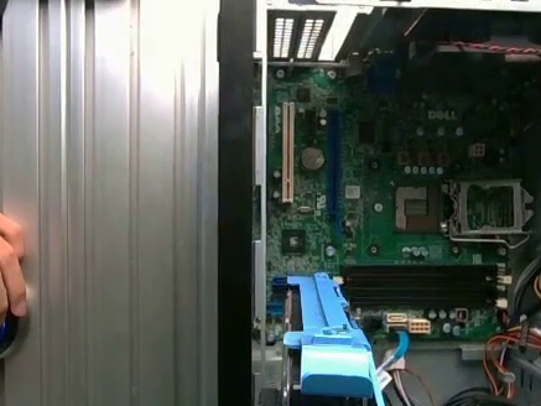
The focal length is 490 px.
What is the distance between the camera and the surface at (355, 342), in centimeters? 13.8 cm
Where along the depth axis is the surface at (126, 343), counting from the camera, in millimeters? 445 mm
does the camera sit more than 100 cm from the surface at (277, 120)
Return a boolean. false
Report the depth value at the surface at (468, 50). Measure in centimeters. 29.4 cm
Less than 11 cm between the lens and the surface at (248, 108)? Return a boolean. false
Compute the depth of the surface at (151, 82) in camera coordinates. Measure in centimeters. 45.0 cm
